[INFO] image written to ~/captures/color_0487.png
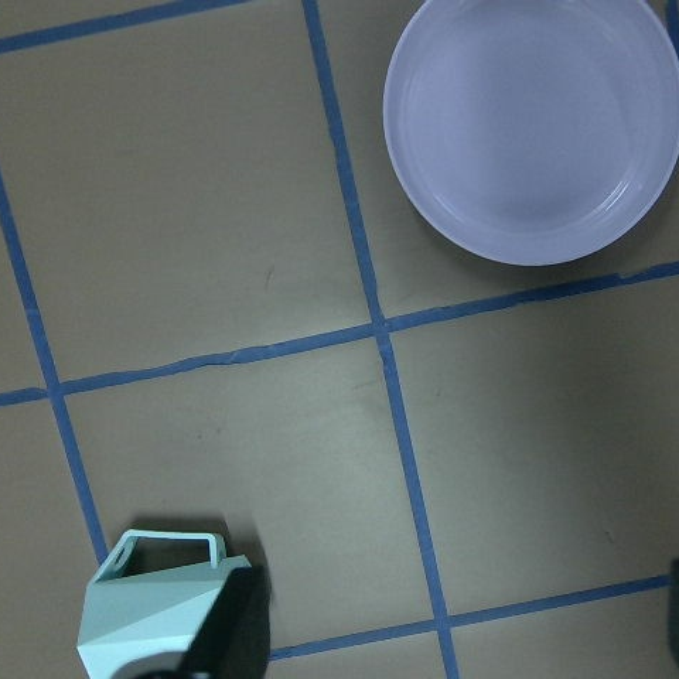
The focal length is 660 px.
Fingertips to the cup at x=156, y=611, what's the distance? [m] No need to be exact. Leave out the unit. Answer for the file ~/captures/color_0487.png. 0.36
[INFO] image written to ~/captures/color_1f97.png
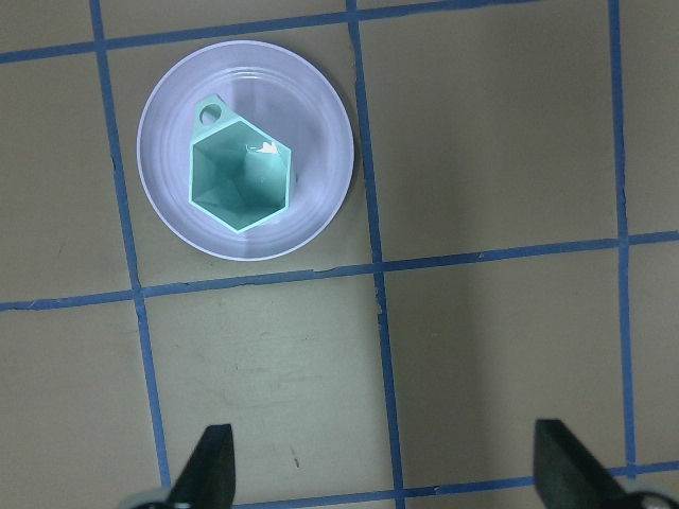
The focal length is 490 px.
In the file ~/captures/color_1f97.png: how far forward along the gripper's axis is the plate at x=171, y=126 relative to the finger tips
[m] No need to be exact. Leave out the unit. 0.32
